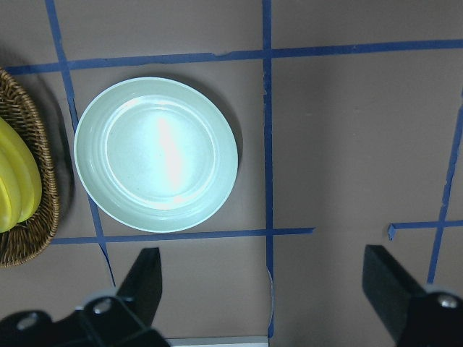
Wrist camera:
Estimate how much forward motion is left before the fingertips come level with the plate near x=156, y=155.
Looks like 272 mm.
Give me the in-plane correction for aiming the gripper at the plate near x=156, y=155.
I'd say 119 mm to the left and 5 mm up.
